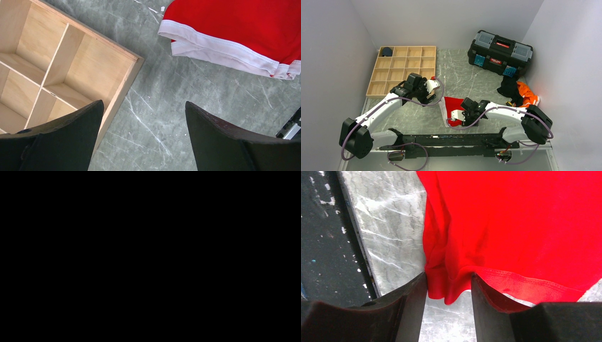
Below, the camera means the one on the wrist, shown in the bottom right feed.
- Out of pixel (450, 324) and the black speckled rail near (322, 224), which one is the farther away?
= pixel (450, 324)
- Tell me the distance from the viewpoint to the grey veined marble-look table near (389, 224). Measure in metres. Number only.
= 0.122
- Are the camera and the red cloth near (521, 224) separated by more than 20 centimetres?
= no
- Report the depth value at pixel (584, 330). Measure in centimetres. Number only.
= 2.9
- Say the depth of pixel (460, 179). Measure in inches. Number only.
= 4.1
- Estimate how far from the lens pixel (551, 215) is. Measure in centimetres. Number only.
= 12.2
